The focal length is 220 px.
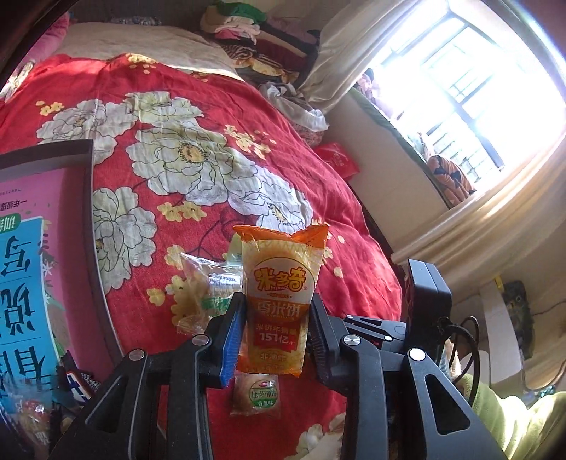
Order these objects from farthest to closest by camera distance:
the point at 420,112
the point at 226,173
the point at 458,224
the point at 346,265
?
the point at 420,112, the point at 458,224, the point at 346,265, the point at 226,173

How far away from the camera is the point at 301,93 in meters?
1.374

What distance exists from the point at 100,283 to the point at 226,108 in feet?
1.395

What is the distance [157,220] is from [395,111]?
2169 mm

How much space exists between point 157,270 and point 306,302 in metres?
0.129

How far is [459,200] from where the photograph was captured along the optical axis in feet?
3.413

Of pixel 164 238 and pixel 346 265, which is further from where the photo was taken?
pixel 346 265

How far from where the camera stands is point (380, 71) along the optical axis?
1474 mm

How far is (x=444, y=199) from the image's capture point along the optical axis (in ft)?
3.703

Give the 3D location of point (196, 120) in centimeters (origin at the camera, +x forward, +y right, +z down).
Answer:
(29.9, -13.3, -19.8)

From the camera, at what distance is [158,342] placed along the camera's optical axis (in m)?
0.137

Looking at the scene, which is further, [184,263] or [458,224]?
[458,224]

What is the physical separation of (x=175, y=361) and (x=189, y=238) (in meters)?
0.147

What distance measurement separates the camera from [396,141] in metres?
1.277

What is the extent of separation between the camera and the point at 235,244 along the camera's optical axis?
219 millimetres

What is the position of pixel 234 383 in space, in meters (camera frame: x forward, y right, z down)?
(0.152, -0.037, 0.117)

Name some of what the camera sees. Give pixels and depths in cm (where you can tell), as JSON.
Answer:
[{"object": "bed", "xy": [177, 142], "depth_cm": 25.0}, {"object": "box", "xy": [88, 219]}]

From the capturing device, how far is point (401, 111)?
1619 millimetres
